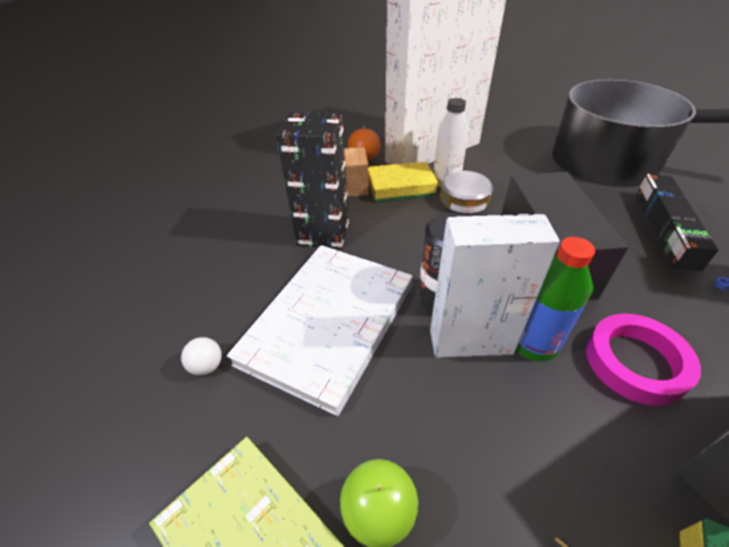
the block at (357, 171) z-depth (millimetres): 702
the book at (324, 327) z-depth (millimetres): 504
the box at (314, 177) z-depth (millimetres): 549
